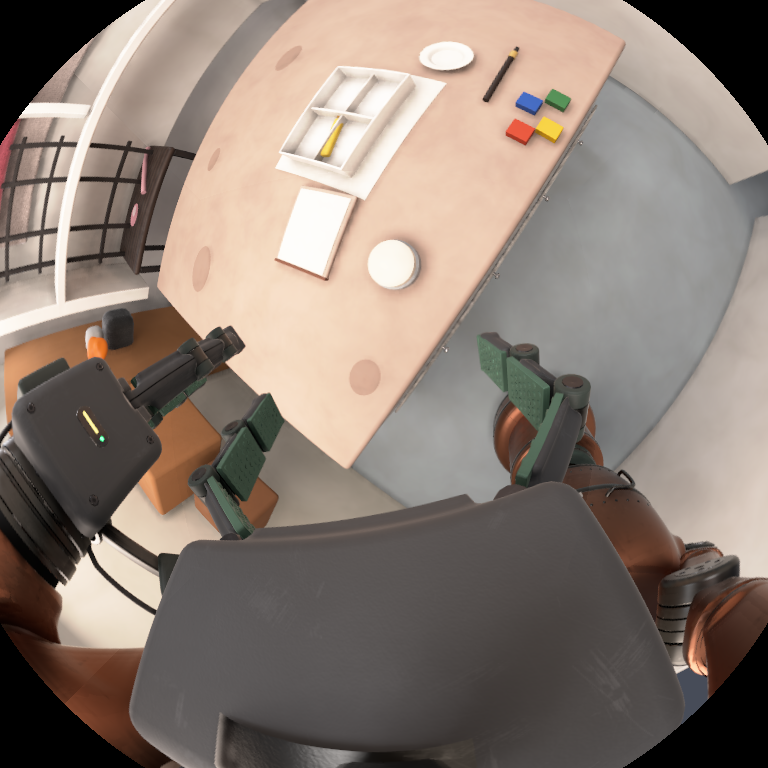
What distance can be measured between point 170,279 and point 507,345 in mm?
1322

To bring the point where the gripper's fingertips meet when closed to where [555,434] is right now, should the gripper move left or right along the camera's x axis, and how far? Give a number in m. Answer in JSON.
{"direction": "right", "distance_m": 0.060}

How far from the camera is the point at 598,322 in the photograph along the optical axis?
989 millimetres

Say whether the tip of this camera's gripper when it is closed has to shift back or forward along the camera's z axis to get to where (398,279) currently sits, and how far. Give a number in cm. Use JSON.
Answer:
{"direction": "forward", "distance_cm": 34.9}

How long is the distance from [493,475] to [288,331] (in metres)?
1.319

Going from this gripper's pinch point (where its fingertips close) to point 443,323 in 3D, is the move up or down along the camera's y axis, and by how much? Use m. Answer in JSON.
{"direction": "up", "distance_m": 0.127}

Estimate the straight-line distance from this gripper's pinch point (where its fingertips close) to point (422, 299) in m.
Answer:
0.441

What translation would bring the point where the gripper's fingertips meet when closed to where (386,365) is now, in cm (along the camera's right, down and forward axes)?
(1.2, -4.2, 47.0)

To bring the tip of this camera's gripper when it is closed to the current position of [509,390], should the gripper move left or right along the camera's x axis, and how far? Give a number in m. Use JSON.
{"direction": "right", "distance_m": 0.071}

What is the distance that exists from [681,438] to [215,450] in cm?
218.4

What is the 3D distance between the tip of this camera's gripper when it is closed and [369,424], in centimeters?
54.9

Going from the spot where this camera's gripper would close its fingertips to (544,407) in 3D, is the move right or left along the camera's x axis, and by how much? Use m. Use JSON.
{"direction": "right", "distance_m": 0.072}

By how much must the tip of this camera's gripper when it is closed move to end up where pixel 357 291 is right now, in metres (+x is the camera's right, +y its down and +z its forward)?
(-0.056, -0.214, 0.439)

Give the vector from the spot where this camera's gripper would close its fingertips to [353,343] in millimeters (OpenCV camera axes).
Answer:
(-68, -96, 484)

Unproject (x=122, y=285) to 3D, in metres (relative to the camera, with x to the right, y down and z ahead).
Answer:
(-1.294, -0.487, 0.840)

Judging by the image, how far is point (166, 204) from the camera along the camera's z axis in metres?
1.191

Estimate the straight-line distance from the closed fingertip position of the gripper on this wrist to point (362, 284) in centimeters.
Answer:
48.8

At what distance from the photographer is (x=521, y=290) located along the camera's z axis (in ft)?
3.594

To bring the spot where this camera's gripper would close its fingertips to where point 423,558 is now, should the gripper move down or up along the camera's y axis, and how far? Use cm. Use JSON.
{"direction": "down", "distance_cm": 2.9}

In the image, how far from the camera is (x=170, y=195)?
1.168 m
